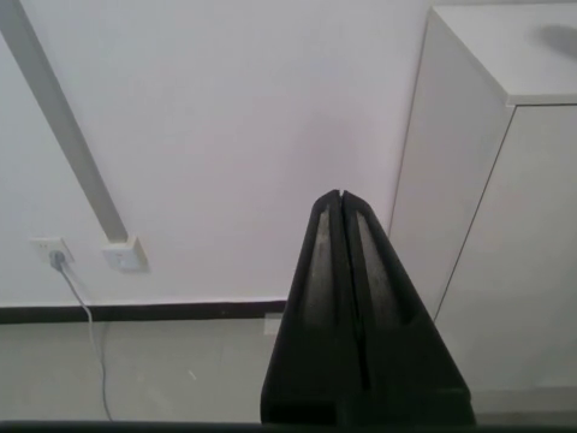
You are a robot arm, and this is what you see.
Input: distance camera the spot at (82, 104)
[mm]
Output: 716 mm from the camera.
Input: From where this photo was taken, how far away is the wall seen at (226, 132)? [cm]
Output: It's roughly 75.0 cm from the lens.
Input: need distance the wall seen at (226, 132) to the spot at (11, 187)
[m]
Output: About 0.476 m.
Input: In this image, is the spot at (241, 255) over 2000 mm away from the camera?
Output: no
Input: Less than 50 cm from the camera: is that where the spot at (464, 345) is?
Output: no
